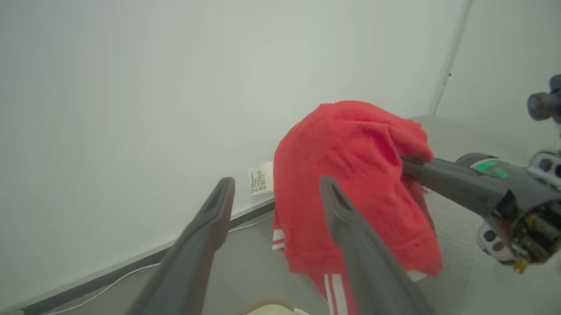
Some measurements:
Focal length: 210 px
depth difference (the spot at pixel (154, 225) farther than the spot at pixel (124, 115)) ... 16.5 cm
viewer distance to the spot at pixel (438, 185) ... 15.2 cm
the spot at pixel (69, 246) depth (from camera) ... 52.4 cm
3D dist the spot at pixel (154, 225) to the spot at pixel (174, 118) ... 34.2 cm
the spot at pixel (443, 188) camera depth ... 15.0 cm
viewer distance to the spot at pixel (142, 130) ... 52.0 cm
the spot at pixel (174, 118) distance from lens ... 55.3 cm
